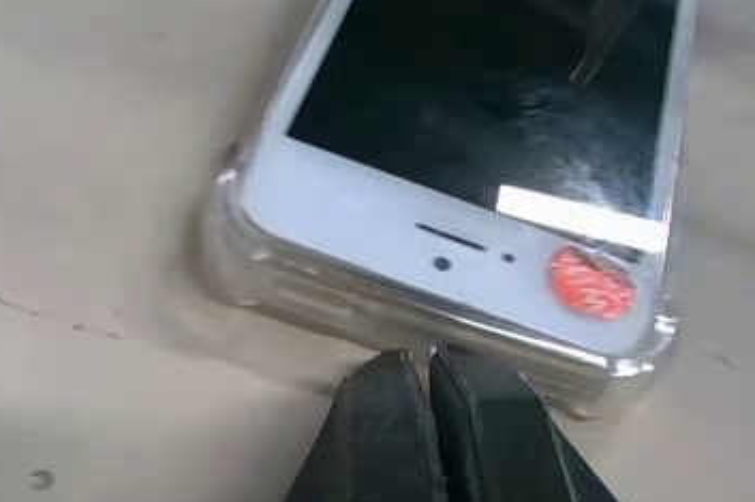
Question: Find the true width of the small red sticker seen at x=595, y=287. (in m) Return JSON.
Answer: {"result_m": 0.011}

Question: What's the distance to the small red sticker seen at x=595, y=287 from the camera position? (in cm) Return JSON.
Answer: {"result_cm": 11.1}

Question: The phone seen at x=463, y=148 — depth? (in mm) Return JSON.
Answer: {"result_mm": 121}

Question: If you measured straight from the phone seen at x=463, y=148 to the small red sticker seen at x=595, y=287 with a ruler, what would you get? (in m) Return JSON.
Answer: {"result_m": 0.028}

